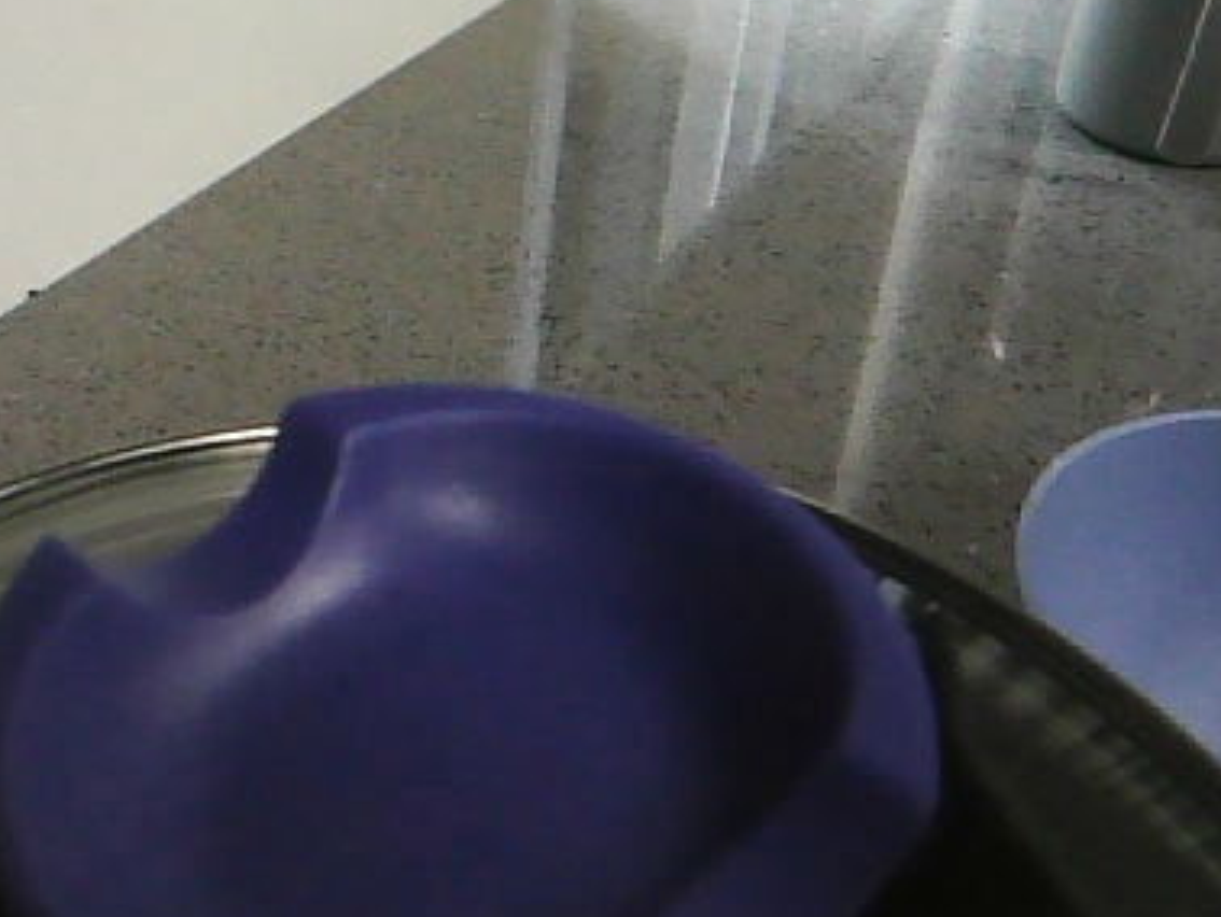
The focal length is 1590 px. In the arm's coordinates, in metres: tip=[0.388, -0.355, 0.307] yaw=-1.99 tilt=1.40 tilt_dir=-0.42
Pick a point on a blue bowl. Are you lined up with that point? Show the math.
Blue bowl: pixel (486, 779)
Spot straight below the gripper: (448, 723)
Error right in the image ~ 0.002 m
Error up in the image ~ -0.012 m
Image right, in the arm's axes = (cos(yaw), sin(yaw)) = (cos(-1.99), sin(-1.99)) = (-0.407, -0.913)
Image up, in the arm's axes = (-sin(yaw), cos(yaw)) = (0.913, -0.407)
Move = error right * image right + error up * image up = 0.002 * (-0.407, -0.913) + (-0.012) * (0.913, -0.407) = (-0.012, 0.003) m
Target = tip + move = (0.388, -0.355) + (-0.012, 0.003) = (0.376, -0.352) m
Length of the move = sqrt((-0.012)**2 + 0.003**2) = 0.012 m
Lined up (within 0.02 m)? 0.012 < 0.02, so yes
